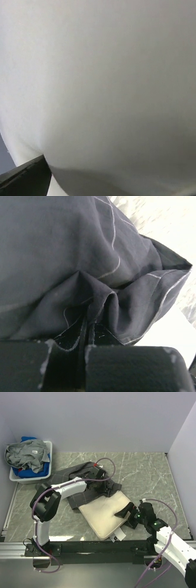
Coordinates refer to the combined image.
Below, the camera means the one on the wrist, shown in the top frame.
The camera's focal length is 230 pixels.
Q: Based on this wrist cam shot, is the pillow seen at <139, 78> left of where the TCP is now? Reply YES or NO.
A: NO.
